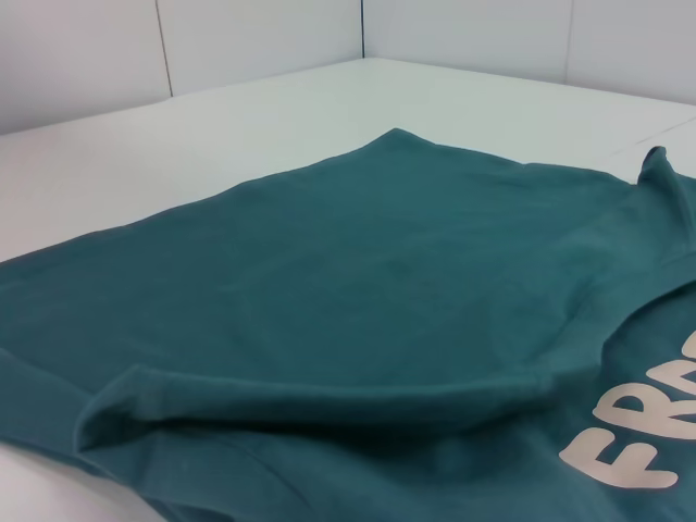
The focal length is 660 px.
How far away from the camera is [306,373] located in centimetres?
34.5

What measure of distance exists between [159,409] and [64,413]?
58 millimetres

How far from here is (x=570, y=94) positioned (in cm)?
88.1

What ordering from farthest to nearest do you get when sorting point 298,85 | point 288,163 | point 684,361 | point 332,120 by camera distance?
1. point 298,85
2. point 332,120
3. point 288,163
4. point 684,361

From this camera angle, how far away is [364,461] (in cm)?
28.2

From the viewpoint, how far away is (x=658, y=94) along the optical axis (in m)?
0.848

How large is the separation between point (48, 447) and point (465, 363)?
0.205m

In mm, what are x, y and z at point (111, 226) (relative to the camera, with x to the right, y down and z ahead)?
(-187, -32, 543)

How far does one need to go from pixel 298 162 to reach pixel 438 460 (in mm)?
441

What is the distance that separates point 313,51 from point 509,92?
36.7 centimetres

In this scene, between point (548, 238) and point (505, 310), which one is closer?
point (505, 310)

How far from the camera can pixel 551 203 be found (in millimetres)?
529

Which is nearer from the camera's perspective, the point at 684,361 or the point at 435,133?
the point at 684,361

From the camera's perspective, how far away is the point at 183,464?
0.283 meters

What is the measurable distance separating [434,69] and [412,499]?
91.3 centimetres

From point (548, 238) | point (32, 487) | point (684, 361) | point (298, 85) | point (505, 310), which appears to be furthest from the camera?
point (298, 85)

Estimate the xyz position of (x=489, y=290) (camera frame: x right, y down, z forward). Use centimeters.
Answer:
(9.2, 1.6, 40.9)

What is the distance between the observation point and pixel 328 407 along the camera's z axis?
0.299 metres

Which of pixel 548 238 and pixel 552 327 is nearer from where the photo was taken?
pixel 552 327

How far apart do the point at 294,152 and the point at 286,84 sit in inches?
13.85

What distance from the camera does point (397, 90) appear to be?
945 millimetres

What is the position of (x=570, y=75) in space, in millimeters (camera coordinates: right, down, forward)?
(320, -266, 934)

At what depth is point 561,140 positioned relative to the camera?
70.2cm
